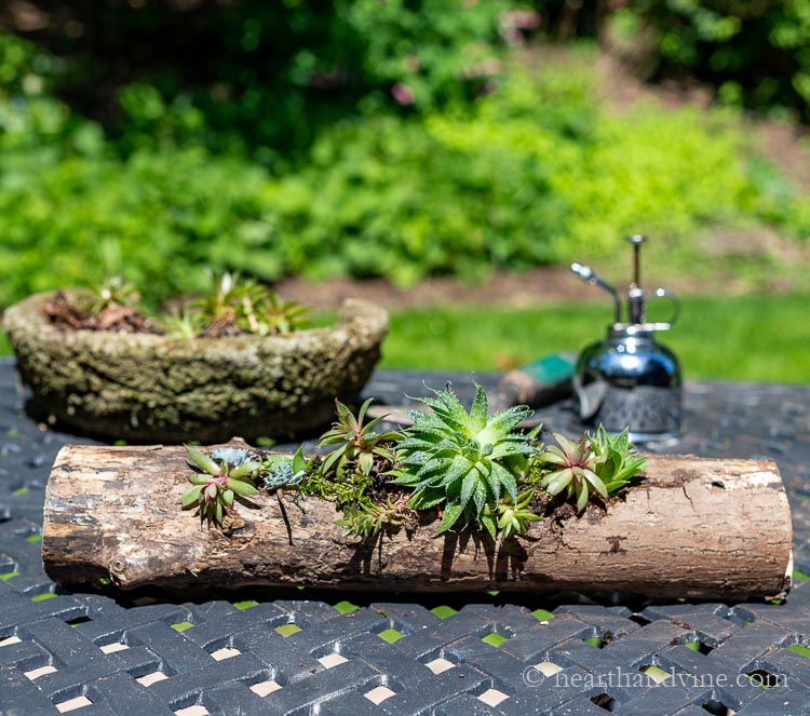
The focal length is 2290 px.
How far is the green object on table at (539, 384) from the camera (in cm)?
147.1
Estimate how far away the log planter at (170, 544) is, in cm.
117.0
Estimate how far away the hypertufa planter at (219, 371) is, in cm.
137.0
